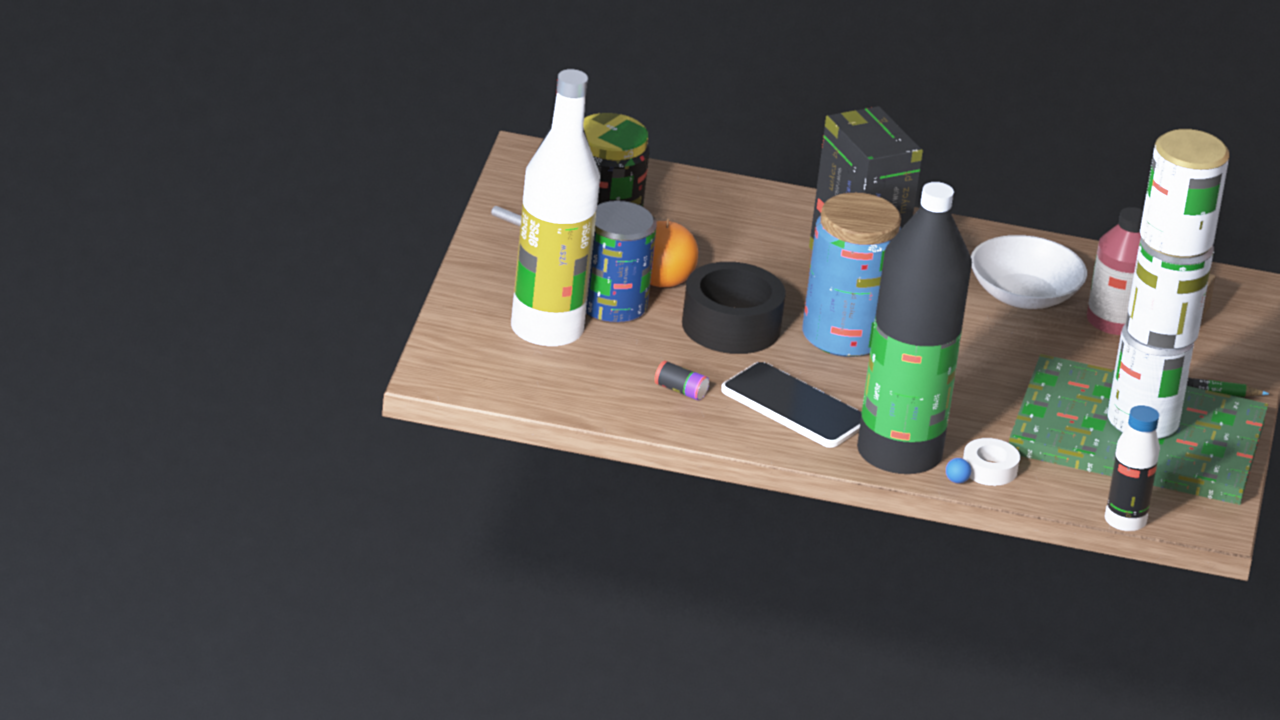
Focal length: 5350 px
Verify: the can at (1184, 193) has smaller depth from the camera than point (692, 581). (yes/no)
Yes
How far away from the viewer does the bottle at (916, 340) sit?
It's 5.32 meters away.
Report the depth value at point (521, 439).
Roughly 5.44 meters from the viewpoint.
Distance from camera to the phone at (794, 404): does it exceed 3 meters? (yes/no)
Yes
From the camera's point of view, is point (359, 458) more than 12 meters away? (yes/no)
No
Which is nearest the camera out of point (1275, 442) and point (1144, 239)?
I'd say point (1144, 239).
What is the distance between the camera and point (53, 685)?
Approximately 6.02 meters.
